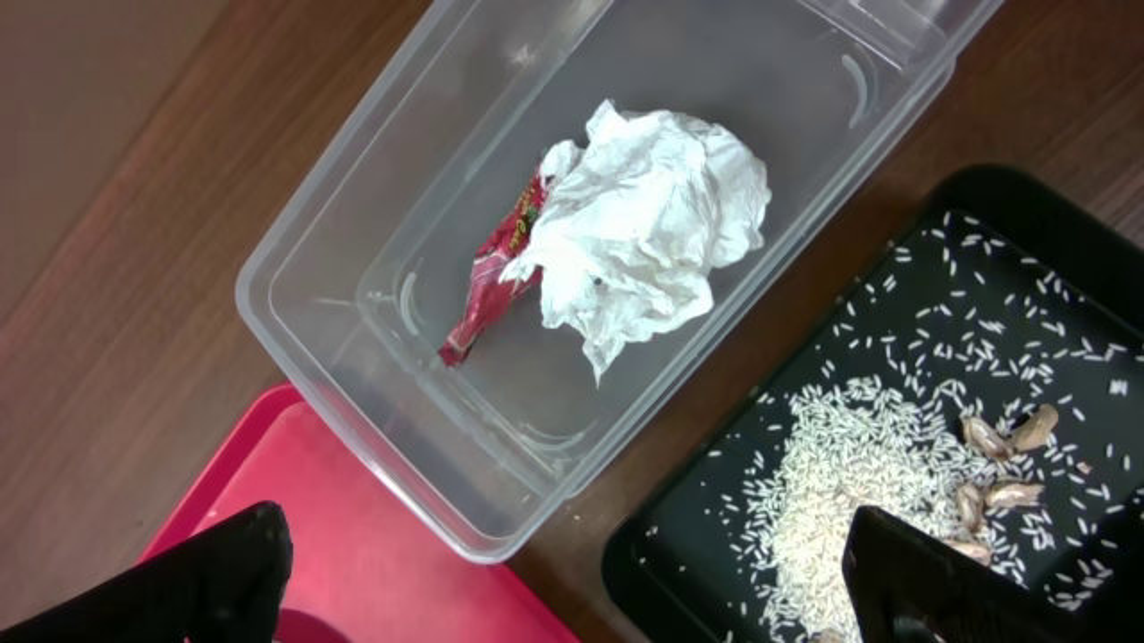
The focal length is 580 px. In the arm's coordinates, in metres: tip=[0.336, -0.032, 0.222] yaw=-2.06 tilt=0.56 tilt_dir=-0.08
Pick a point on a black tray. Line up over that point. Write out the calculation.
Black tray: at (676, 579)
Spot straight below the gripper: (672, 417)
Error right in the image: about 0.001 m
Error up in the image: about -0.087 m
Image right, in the arm's axes = (cos(yaw), sin(yaw)) = (cos(-2.06), sin(-2.06)) = (-0.470, -0.883)
Image up, in the arm's axes = (-sin(yaw), cos(yaw)) = (0.883, -0.470)
Move = error right * image right + error up * image up = 0.001 * (-0.470, -0.883) + (-0.087) * (0.883, -0.470) = (-0.077, 0.040) m
New position = tip + move = (0.336, -0.032) + (-0.077, 0.040) = (0.259, 0.008) m
Distance to move = sqrt((-0.077)^2 + 0.040^2) = 0.087 m
Lined up to begin with (within 0.02 m)? 0.087 >= 0.02, so no
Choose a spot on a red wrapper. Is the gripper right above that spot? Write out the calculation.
Red wrapper: at (494, 295)
Spot straight below the gripper: (672, 417)
Error right in the image: about -0.097 m
Error up in the image: about 0.068 m
Image right, in the arm's axes = (cos(yaw), sin(yaw)) = (cos(-2.06), sin(-2.06)) = (-0.470, -0.883)
Image up, in the arm's axes = (-sin(yaw), cos(yaw)) = (0.883, -0.470)
Move = error right * image right + error up * image up = -0.097 * (-0.470, -0.883) + 0.068 * (0.883, -0.470) = (0.106, 0.054) m
New position = tip + move = (0.336, -0.032) + (0.106, 0.054) = (0.442, 0.022) m
Distance to move = sqrt(0.106^2 + 0.054^2) = 0.119 m
Lined up (within 0.02 m)? 0.119 >= 0.02, so no
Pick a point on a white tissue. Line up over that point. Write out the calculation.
White tissue: at (649, 220)
Spot straight below the gripper: (672, 417)
Error right in the image: about -0.008 m
Error up in the image: about 0.101 m
Image right, in the arm's axes = (cos(yaw), sin(yaw)) = (cos(-2.06), sin(-2.06)) = (-0.470, -0.883)
Image up, in the arm's axes = (-sin(yaw), cos(yaw)) = (0.883, -0.470)
Move = error right * image right + error up * image up = -0.008 * (-0.470, -0.883) + 0.101 * (0.883, -0.470) = (0.093, -0.040) m
New position = tip + move = (0.336, -0.032) + (0.093, -0.040) = (0.429, -0.072) m
Distance to move = sqrt(0.093^2 + (-0.040)^2) = 0.101 m
Lined up to begin with (within 0.02 m)? 0.101 >= 0.02, so no
